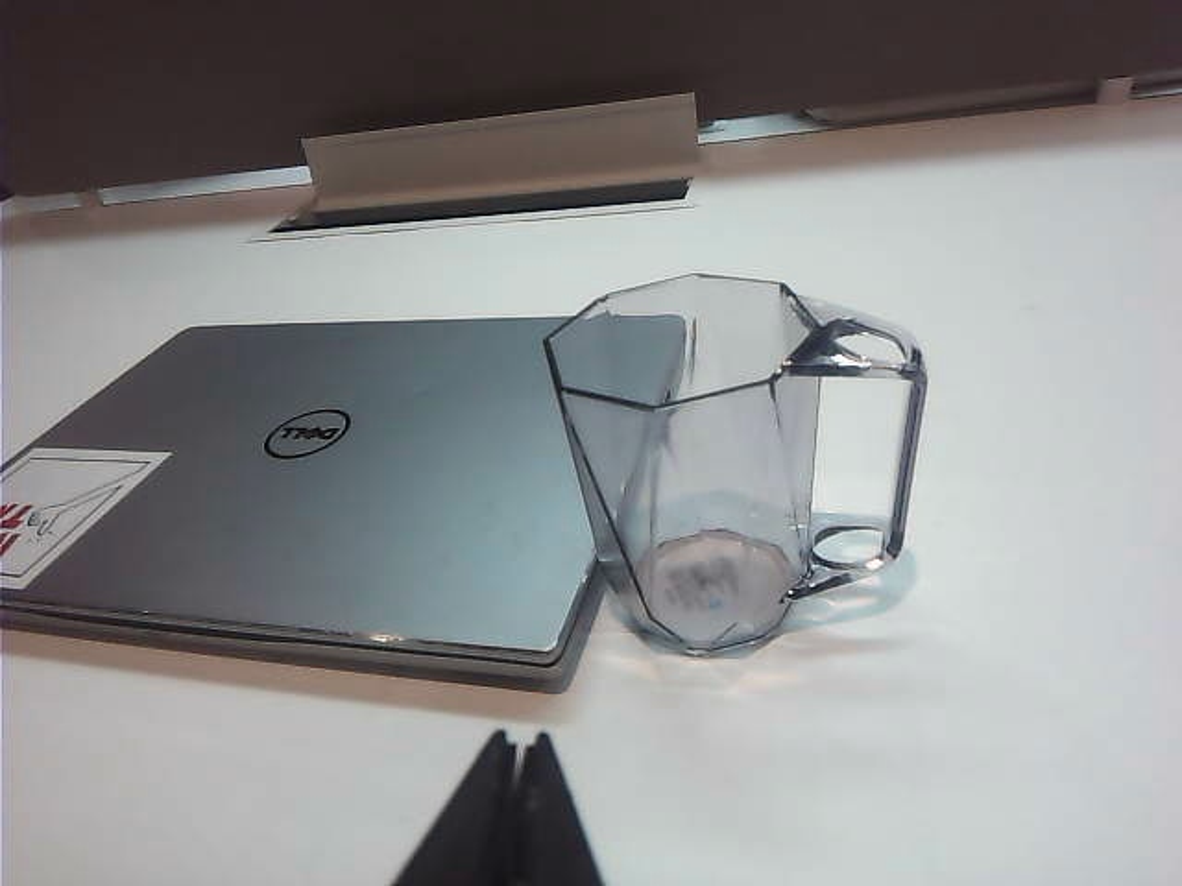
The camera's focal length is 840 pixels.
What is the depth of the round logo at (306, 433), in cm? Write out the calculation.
True size ~ 4.0 cm
Opposite edges: (264, 450), (349, 418)
Size in the image = sqrt((349 - 264)**2 + (450 - 418)**2) = 91 px
Depth = focal length * true size / size in the image = 840 * 4.0 / 91 = 36.9 cm
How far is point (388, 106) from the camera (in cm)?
76.7
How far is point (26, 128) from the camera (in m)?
0.871
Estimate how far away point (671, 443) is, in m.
0.220
